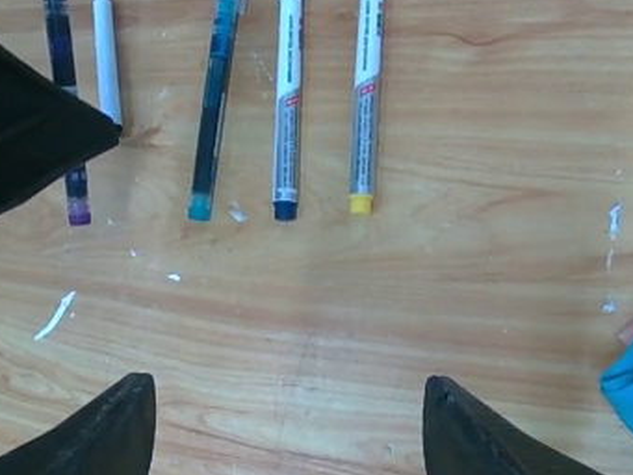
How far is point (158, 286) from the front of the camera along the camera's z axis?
0.341 m

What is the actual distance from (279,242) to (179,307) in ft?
0.190

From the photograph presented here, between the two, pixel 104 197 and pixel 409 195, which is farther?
pixel 104 197

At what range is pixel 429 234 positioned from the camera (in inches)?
11.82

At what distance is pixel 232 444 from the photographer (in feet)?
1.040

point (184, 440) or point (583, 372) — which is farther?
point (184, 440)

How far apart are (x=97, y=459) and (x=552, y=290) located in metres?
0.218

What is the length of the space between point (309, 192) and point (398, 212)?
1.63 inches

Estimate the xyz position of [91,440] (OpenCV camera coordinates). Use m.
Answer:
(-0.033, 0.030, 0.102)

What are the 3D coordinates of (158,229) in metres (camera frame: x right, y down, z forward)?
(-0.076, -0.004, 0.345)

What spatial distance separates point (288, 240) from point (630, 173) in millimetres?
140

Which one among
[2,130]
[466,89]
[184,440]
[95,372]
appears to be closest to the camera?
[2,130]

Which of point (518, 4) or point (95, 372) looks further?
point (95, 372)

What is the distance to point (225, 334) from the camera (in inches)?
12.82

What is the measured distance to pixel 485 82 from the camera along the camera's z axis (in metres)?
0.301

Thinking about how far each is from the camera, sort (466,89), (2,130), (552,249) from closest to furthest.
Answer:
(2,130)
(552,249)
(466,89)

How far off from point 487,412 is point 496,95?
0.203m

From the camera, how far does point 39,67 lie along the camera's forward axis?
0.383 metres

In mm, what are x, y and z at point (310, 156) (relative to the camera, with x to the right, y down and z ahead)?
(-3, -35, 323)

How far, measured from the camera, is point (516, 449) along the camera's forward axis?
0.333 feet

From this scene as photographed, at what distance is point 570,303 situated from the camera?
278mm

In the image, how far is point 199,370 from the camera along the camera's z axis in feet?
1.075

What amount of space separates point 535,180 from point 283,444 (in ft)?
0.499
